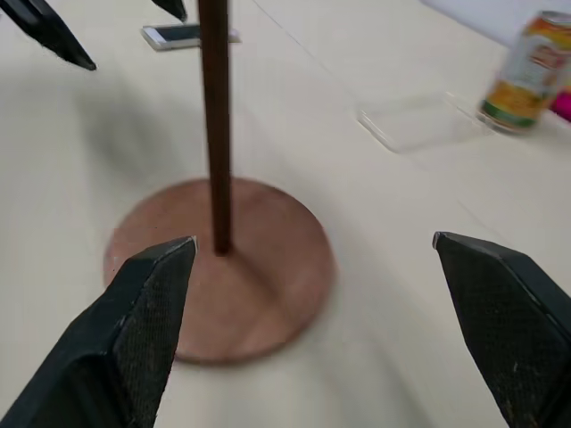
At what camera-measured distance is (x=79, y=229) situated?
238 millimetres

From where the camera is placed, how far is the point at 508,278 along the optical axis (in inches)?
2.81

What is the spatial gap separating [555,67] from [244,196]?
1.116 feet

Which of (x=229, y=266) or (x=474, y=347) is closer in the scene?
(x=474, y=347)

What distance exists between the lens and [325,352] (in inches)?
7.80

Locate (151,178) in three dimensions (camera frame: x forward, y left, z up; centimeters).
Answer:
(28.2, 10.4, 2.8)

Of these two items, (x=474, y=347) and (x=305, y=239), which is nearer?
(x=474, y=347)

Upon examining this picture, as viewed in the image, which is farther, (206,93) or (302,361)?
(302,361)

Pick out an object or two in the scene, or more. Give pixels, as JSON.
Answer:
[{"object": "pole", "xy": [216, 124]}, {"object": "clear flat tray", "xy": [420, 120]}]

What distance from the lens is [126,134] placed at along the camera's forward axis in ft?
1.052

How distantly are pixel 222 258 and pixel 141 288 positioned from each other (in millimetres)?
157

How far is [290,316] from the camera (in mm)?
200

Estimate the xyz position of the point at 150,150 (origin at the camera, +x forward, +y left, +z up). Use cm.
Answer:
(30.7, 11.4, 5.6)

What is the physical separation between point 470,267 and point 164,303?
2.86 inches

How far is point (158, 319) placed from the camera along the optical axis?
74mm

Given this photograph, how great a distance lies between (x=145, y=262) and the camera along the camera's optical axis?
76 millimetres

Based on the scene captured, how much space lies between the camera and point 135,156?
0.981 feet

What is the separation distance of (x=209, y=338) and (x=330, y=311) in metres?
0.076
